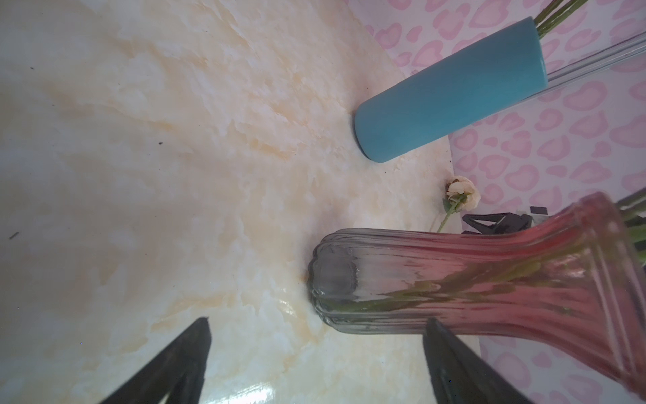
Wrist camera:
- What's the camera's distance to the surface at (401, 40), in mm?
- 540 mm
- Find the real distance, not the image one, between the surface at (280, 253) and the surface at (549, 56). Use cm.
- 81.4 cm
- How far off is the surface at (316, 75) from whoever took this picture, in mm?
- 328 mm
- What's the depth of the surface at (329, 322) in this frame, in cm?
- 23.0 cm
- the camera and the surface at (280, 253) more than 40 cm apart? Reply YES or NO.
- NO
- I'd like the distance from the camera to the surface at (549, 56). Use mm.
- 569 mm
